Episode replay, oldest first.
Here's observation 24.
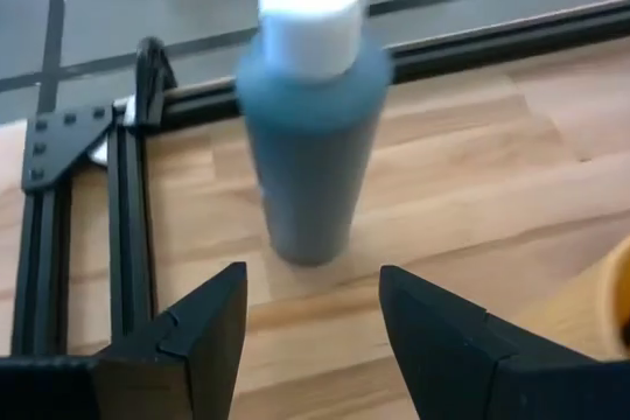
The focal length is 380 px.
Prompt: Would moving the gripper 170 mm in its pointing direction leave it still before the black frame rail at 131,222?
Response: no

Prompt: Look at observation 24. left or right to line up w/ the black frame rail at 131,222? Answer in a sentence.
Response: Compared with the jaws, the black frame rail at 131,222 is off to the left.

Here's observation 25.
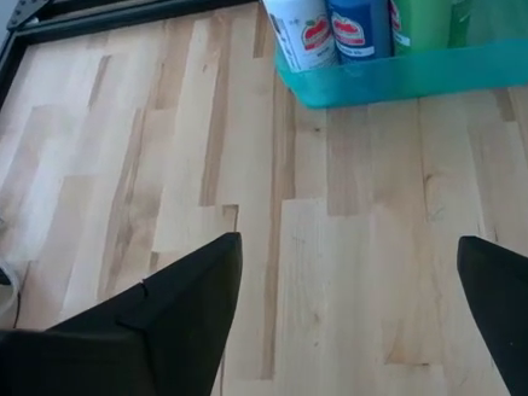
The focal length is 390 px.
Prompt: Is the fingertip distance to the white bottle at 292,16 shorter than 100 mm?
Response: no

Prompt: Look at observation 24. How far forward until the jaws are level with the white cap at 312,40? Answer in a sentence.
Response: The fingertips would draw even with the white cap at 312,40 after a forward move of 14 mm.

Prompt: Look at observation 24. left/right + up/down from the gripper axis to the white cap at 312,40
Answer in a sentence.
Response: To aim the arm at the white cap at 312,40, jog it 2 mm to the left and 64 mm up.

